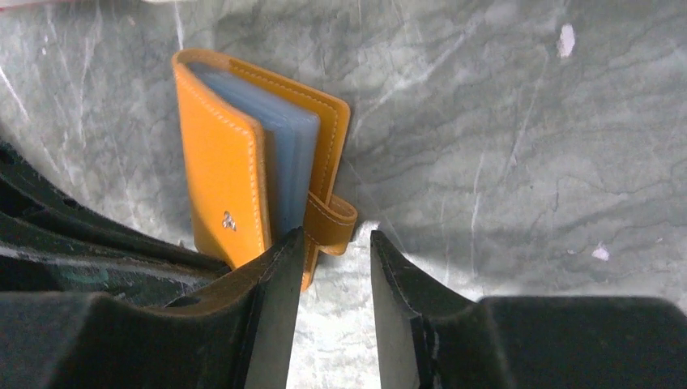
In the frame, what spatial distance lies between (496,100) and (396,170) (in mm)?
43

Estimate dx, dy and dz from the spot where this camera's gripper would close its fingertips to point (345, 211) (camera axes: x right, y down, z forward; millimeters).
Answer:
(4, -11, 2)

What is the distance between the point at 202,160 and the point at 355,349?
0.125m

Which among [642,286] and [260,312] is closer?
[260,312]

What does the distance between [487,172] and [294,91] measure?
0.078 metres

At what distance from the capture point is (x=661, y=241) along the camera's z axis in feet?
0.343

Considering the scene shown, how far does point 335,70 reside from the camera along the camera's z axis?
0.132 metres

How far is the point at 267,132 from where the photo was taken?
116 millimetres

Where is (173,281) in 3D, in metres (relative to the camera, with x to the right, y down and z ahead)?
(-0.078, 0.039, 0.154)

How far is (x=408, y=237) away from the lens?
0.476 ft

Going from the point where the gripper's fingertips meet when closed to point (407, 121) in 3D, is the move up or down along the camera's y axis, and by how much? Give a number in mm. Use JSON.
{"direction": "up", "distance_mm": 44}

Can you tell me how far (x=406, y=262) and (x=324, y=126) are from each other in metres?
0.063

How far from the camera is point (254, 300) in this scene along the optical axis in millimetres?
77

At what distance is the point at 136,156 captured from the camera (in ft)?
0.701

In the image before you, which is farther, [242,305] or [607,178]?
[607,178]

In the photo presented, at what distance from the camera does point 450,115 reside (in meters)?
0.119

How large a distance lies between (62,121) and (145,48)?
0.117 meters

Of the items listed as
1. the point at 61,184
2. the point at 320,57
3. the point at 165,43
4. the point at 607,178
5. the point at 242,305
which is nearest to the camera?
the point at 242,305

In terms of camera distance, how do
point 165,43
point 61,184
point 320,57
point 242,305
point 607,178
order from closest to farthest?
point 242,305 → point 607,178 → point 320,57 → point 165,43 → point 61,184

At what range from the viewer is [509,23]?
101mm

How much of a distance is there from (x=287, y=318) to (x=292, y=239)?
3.0 cm

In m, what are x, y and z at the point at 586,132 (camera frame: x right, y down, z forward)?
(0.070, -0.018, 0.103)

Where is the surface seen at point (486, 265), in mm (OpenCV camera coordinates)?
(52, 28, 134)

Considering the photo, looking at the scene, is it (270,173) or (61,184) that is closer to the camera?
(270,173)

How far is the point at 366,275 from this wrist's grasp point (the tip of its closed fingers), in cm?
2.8

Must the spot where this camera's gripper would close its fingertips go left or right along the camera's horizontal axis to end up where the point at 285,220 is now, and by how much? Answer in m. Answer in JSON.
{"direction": "left", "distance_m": 0.020}

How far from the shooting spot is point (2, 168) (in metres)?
0.151
